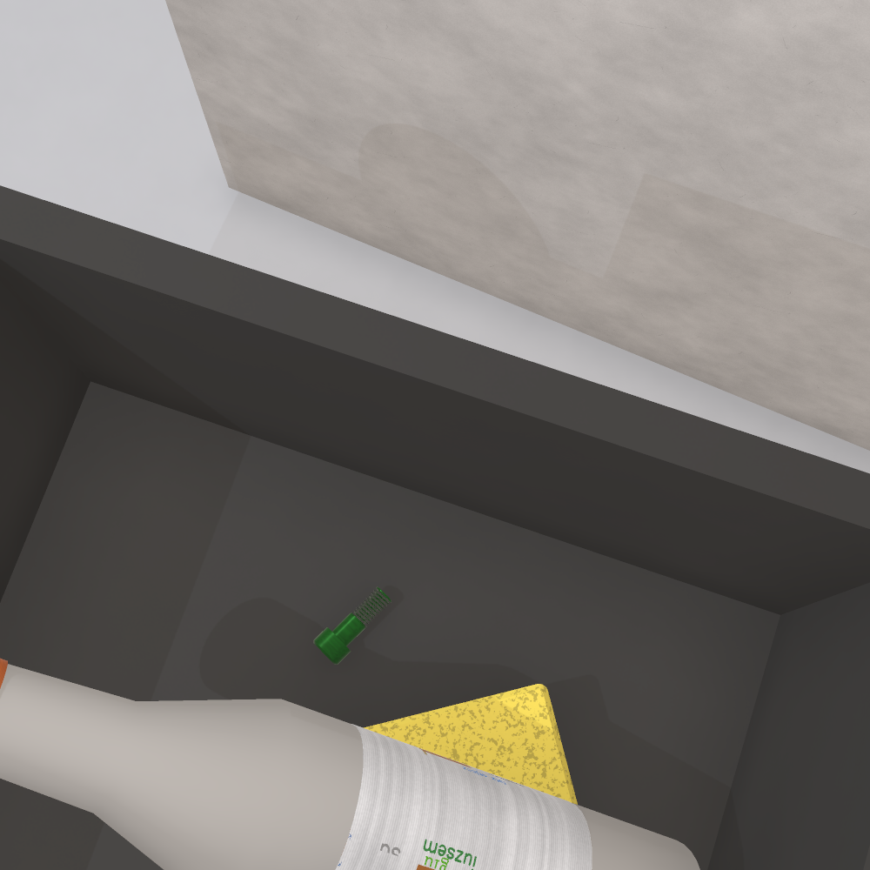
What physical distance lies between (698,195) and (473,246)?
30.8 cm

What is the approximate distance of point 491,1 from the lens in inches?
32.56

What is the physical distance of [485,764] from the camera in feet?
1.554

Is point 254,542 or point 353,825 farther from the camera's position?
point 254,542

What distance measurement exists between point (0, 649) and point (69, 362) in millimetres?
108

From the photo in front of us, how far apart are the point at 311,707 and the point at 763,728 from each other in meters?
0.160

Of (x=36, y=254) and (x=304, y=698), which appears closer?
(x=36, y=254)

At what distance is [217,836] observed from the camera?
0.375 metres

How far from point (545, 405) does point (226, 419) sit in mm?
185

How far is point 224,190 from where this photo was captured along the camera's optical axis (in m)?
1.350

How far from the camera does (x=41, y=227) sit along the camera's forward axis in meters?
0.372

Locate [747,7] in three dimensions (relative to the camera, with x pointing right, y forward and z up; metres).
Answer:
(0.161, 0.728, 0.221)

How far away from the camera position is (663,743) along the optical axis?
509mm

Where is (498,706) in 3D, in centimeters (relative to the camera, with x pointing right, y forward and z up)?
(2.2, 47.8, -9.2)

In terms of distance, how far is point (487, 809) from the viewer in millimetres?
405

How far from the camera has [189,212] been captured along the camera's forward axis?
1.345 meters
